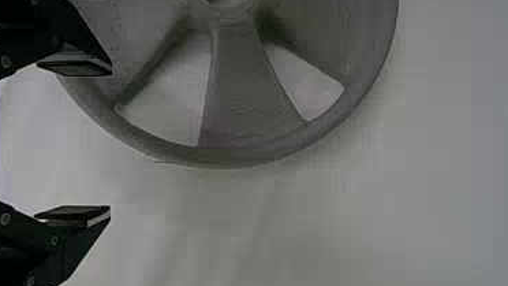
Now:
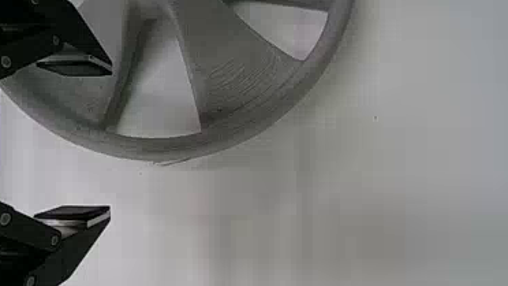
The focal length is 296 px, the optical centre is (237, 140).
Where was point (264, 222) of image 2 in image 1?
[218, 240]
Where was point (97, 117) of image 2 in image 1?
[110, 93]
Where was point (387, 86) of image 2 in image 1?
[364, 168]
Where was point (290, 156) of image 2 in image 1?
[263, 194]
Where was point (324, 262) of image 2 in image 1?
out of view
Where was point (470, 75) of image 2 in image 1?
[431, 187]
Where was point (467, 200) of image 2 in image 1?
[387, 285]
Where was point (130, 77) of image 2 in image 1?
[154, 68]
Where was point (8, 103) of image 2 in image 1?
hidden
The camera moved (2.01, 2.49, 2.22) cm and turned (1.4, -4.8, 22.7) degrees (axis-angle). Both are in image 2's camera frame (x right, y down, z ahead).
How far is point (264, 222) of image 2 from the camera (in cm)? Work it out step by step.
In image 1: (218, 240)
Lens distortion: small
Without the rotation = (218, 240) rotated by (-1.4, 4.8, -22.7) degrees = (284, 243)
Shift in y = 243 − 222 = 21 px
Pixels from centre = 243 − 140 = 103 px
Depth = (focal length × move down − pixels from centre × move ahead) ÷ shift = (296 × 2.49 − 103 × 2.22) ÷ 21 = (737.04 − 228.66) ÷ 21 = 508.38 ÷ 21 = 24.2 cm
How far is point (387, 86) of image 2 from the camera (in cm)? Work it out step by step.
In image 1: (364, 168)
Lens distortion: small
Without the rotation = (364, 168) rotated by (-1.4, 4.8, -22.7) degrees = (396, 118)
Shift in y = 118 − 86 = 32 px
Pixels from centre = 118 − 140 = -22 px
Depth = (focal length × move down − pixels from centre × move ahead) ÷ shift = (296 × 2.49 − (-22) × 2.22) ÷ 32 = (737.04 − (-48.84)) ÷ 32 = 785.88 ÷ 32 = 24.6 cm
